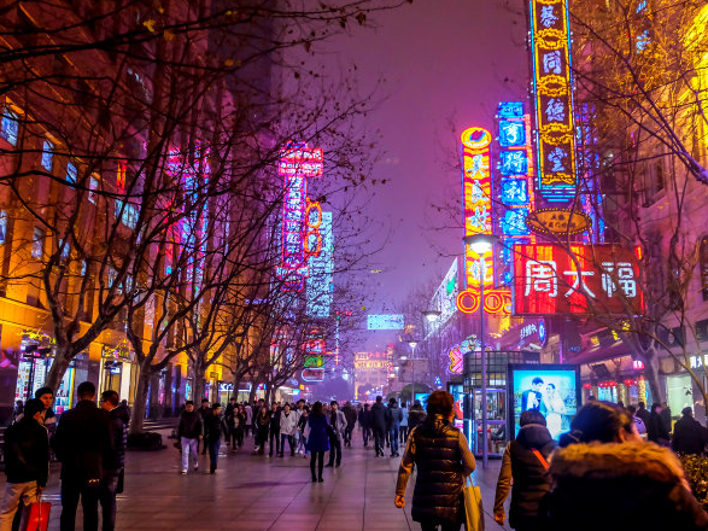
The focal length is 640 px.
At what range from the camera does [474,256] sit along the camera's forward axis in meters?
31.0

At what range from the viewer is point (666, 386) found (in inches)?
1105

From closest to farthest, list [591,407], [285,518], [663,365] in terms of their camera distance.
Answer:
[591,407], [285,518], [663,365]

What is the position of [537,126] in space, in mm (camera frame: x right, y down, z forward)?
(6837, -5179, 23623)

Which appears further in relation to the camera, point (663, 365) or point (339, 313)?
point (339, 313)

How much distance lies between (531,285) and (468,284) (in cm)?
827

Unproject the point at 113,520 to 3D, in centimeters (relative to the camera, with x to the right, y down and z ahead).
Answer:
(-304, 324, 812)

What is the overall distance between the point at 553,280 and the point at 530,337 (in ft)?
85.4

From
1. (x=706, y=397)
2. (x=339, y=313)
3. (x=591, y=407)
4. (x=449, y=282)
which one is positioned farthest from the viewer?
(x=449, y=282)

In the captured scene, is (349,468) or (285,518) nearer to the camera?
(285,518)

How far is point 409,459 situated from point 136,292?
10082 millimetres

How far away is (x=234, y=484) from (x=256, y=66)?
62123 mm

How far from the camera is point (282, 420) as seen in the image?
21.4 m

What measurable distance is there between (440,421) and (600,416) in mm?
2975

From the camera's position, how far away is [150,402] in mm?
35448

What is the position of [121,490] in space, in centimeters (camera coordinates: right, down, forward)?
(-396, 383, 1090)

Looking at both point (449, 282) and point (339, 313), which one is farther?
point (449, 282)

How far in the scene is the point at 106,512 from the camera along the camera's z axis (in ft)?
26.4

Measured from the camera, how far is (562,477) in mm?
2495

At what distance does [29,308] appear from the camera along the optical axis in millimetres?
24579

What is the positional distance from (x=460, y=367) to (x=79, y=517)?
2828 cm

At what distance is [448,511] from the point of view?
5420 mm

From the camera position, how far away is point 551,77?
2411 centimetres
